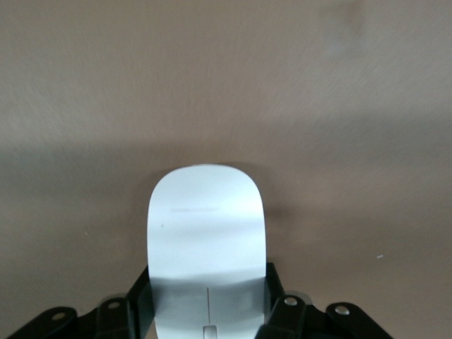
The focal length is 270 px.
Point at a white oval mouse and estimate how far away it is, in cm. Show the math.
Position in the image: (207, 257)
Edge pixels: (147, 251), (265, 251)
Span in the image = 265 - 147 = 118 px
Actual span: about 6.0 cm
Depth = focal length * actual span / span in the image = 270 * 6.0 / 118 = 13.7 cm
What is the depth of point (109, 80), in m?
0.14
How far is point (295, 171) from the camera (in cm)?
15.7
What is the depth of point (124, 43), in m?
0.14
